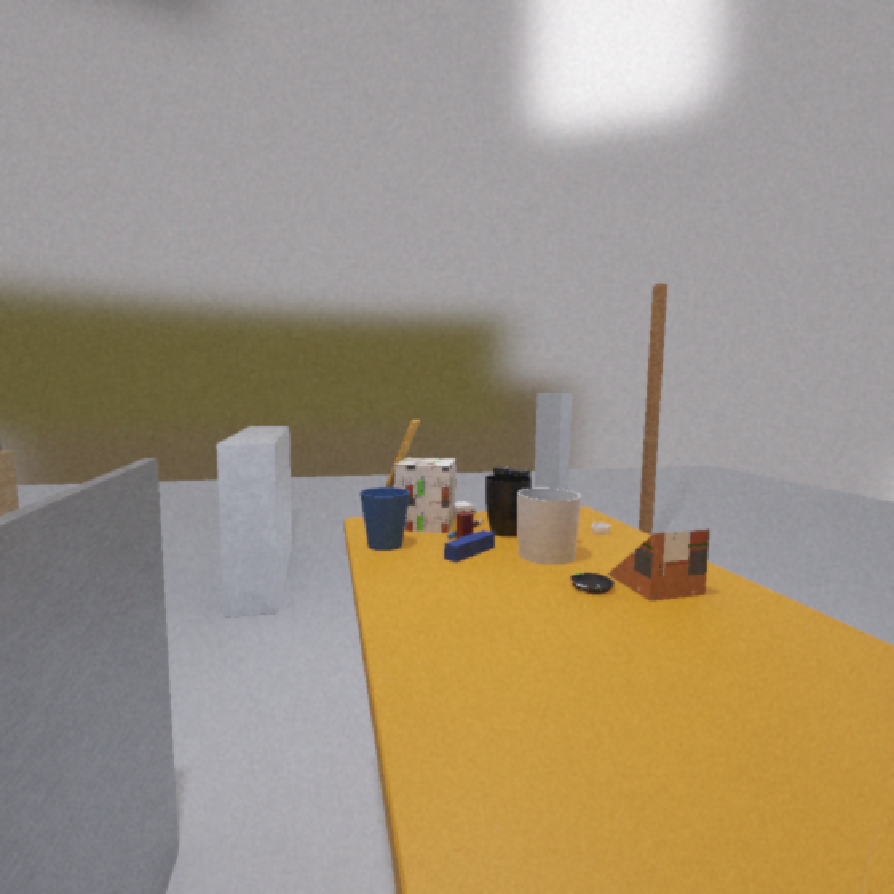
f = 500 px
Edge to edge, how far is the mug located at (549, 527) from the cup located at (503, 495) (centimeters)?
3.9

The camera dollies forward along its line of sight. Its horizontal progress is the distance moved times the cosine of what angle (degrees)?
7

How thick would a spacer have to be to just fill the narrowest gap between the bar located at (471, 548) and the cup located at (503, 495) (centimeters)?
4.9

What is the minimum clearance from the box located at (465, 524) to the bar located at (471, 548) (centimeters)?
1.3

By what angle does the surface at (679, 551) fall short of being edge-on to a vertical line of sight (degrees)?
0

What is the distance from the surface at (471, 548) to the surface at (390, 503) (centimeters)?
14.2

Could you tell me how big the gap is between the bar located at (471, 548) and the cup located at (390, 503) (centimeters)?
8.3

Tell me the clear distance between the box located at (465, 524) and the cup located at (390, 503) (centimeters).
8.1

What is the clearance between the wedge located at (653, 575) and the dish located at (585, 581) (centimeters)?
1.9

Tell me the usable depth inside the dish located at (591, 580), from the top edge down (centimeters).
0.8

